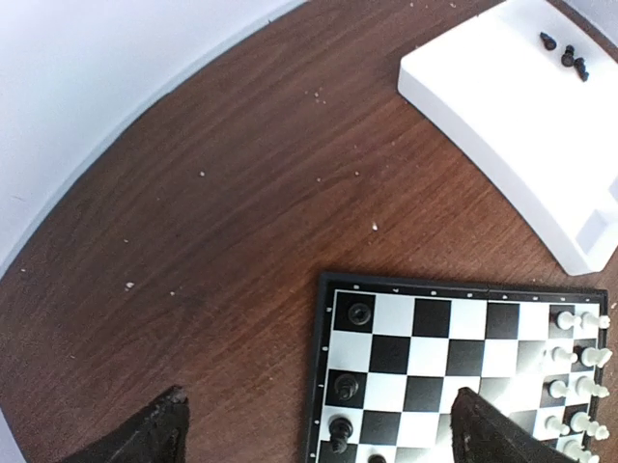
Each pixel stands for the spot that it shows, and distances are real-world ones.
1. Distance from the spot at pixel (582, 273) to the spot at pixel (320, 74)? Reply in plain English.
Around 0.334m.
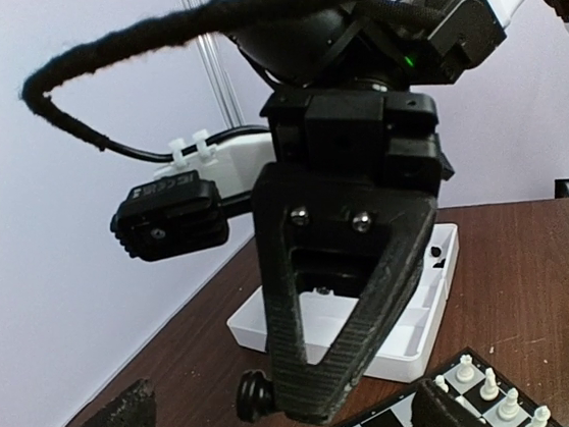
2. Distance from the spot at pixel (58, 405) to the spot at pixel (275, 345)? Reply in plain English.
Around 0.527m.
